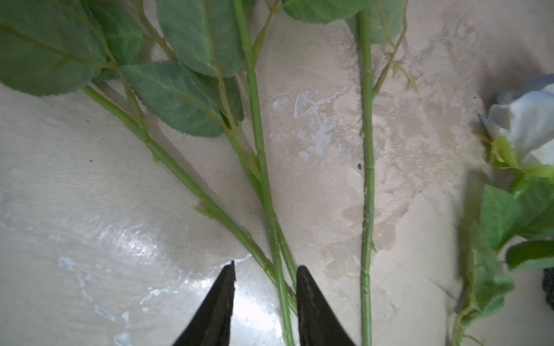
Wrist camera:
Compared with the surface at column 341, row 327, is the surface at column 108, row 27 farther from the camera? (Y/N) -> Y
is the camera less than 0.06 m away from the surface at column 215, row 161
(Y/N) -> N
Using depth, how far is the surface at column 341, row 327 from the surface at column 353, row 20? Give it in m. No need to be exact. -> 0.15
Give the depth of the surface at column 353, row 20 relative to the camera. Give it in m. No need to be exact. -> 0.12
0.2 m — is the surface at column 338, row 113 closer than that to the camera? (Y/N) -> Y
